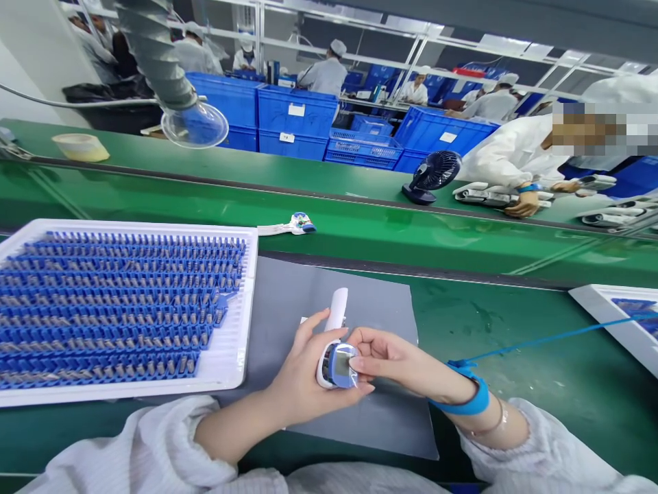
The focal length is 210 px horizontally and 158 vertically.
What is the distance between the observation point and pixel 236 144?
1675 mm

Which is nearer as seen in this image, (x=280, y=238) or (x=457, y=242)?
(x=280, y=238)

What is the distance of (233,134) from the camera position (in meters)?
1.635

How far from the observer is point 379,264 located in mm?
489

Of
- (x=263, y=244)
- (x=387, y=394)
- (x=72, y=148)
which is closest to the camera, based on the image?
(x=387, y=394)

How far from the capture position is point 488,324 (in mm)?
446

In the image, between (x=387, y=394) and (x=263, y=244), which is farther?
(x=263, y=244)

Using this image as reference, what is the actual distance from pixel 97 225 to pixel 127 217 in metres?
0.586

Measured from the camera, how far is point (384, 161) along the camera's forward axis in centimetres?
192.9

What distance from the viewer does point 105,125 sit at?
1.455 meters

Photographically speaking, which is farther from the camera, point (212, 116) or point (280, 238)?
point (212, 116)

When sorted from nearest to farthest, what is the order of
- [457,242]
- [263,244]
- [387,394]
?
[387,394]
[263,244]
[457,242]

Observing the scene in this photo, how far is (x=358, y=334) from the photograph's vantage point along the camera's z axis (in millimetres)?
252

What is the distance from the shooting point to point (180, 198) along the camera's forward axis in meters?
0.765

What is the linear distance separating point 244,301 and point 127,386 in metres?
0.165

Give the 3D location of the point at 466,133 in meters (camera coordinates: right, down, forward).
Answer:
(0.991, -1.110, 1.723)

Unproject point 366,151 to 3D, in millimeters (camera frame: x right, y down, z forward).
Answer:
(296, -1051, 1835)

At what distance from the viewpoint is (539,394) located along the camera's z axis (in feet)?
1.194

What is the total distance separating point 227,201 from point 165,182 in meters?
0.223

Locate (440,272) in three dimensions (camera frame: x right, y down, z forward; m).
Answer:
(0.247, 0.079, 0.514)

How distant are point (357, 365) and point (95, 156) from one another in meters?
0.991

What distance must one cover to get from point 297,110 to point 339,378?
6.342ft

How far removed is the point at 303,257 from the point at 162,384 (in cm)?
32.7
